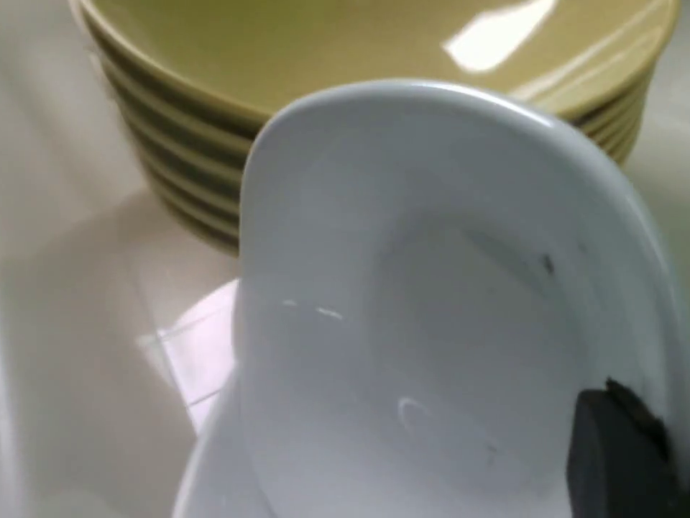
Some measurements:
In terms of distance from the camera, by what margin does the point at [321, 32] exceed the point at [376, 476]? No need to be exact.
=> 14 centimeters
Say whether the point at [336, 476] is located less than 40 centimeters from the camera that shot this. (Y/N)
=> Y
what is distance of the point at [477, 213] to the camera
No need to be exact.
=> 13 centimeters
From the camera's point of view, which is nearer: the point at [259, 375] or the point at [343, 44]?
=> the point at [259, 375]
